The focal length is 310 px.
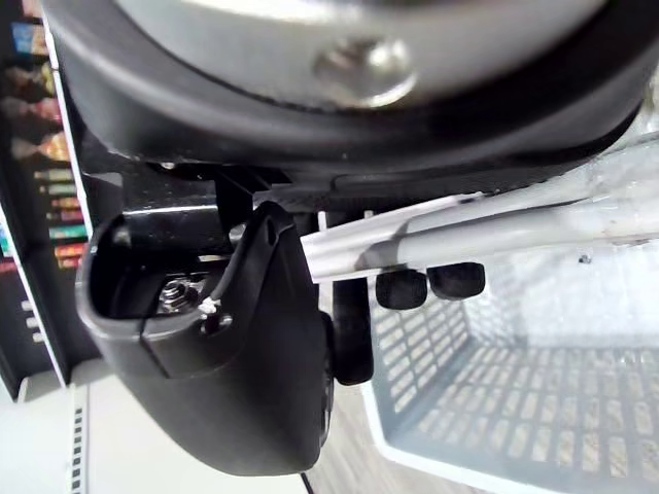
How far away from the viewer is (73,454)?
1301 millimetres

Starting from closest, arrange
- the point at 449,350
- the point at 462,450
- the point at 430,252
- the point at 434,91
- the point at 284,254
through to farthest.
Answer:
the point at 434,91 < the point at 284,254 < the point at 430,252 < the point at 462,450 < the point at 449,350

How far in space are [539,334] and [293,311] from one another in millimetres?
316

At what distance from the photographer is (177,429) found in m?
0.063

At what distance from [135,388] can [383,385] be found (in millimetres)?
234

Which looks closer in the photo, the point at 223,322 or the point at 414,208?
the point at 223,322

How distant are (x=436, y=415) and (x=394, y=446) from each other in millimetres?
44

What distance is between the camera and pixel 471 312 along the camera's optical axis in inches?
13.34

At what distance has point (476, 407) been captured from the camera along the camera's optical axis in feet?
0.849

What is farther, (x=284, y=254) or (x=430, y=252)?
(x=430, y=252)

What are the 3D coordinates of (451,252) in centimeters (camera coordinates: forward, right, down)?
(9.3, 3.5, 0.0)

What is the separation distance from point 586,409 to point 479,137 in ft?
0.884

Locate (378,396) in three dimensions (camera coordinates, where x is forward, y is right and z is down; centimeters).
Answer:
(25.3, 3.4, 11.8)

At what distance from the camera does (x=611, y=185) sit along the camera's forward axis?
0.251ft

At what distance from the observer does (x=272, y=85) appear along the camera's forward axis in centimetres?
4.4

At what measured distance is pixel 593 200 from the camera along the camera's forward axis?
76 mm

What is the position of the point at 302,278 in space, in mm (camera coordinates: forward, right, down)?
(77, -8, 6)

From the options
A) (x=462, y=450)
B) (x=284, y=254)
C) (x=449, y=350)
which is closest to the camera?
(x=284, y=254)

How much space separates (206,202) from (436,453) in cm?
25.6

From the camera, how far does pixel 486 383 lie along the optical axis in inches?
11.13

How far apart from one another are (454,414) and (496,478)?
6.0 centimetres

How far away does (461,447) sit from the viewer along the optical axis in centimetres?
22.8

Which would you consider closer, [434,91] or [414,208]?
[434,91]
